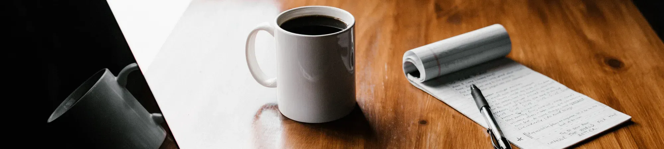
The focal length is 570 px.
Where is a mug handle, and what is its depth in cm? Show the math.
Pixel: (252, 56)
Opposite edges: (256, 26), (261, 84)
Size in pixels = sqrt((261 - 256)^2 + (84 - 26)^2) = 58 px
Physical size ≈ 5.9 cm
Distance from the camera = focal length * physical size / size in pixels = 570 * 5.9 / 58 = 58.0 cm
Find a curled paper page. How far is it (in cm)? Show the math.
Pixel: (456, 53)
Opposite edges: (404, 69), (508, 37)
Size in pixels = sqrt((508 - 404)^2 + (69 - 37)^2) = 109 px
Physical size ≈ 13.2 cm
Distance from the camera = focal length * physical size / size in pixels = 570 * 13.2 / 109 = 69.0 cm
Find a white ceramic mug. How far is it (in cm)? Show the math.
Pixel: (310, 67)
Opposite edges: (290, 10), (328, 121)
Size in pixels = sqrt((328 - 290)^2 + (121 - 10)^2) = 117 px
Physical size ≈ 11.3 cm
Distance from the camera = focal length * physical size / size in pixels = 570 * 11.3 / 117 = 55.1 cm
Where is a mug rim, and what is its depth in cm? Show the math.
Pixel: (303, 7)
Opposite edges: (273, 22), (354, 20)
Size in pixels = sqrt((354 - 273)^2 + (22 - 20)^2) = 81 px
Physical size ≈ 7.6 cm
Distance from the camera = focal length * physical size / size in pixels = 570 * 7.6 / 81 = 53.5 cm
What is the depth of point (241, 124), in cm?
59.0
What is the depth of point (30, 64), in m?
0.32
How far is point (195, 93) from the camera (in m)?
0.65
